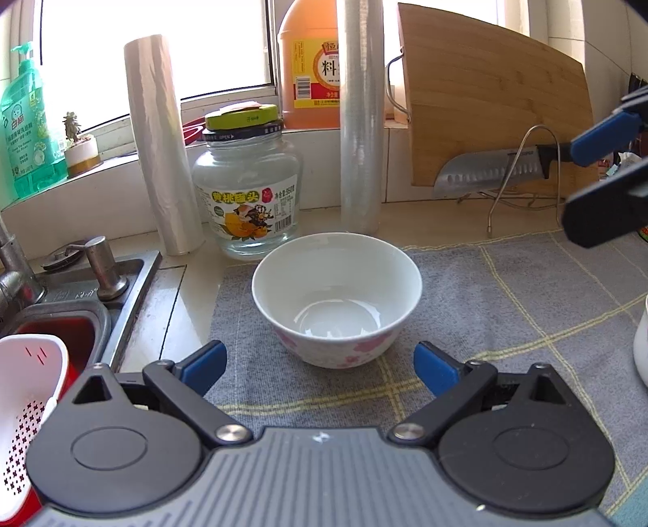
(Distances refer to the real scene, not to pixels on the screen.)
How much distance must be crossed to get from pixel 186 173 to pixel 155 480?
0.315 metres

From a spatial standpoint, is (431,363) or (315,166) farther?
(315,166)

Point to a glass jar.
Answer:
[247, 194]

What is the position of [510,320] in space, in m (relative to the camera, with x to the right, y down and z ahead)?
(0.159, 0.041, 0.217)

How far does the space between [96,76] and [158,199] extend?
36.1 cm

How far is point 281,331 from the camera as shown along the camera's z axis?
160 mm

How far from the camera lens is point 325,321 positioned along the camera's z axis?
224 millimetres

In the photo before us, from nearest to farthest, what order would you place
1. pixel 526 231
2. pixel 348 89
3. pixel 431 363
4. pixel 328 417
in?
pixel 431 363 → pixel 328 417 → pixel 348 89 → pixel 526 231

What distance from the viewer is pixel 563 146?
0.948 feet

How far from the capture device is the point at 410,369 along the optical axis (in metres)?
0.188

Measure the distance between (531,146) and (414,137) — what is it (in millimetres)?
169

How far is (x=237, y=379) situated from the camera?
0.186 meters

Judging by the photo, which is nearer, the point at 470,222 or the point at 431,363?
the point at 431,363

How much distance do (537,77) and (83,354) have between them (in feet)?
2.116

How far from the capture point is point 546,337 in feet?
0.649

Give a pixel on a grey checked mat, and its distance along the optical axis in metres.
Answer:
[486,307], 0.230 metres

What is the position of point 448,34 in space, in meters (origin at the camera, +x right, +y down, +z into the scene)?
(0.162, -0.302, 0.269)

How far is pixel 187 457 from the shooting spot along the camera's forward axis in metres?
0.044

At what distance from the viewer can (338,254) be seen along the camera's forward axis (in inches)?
9.15
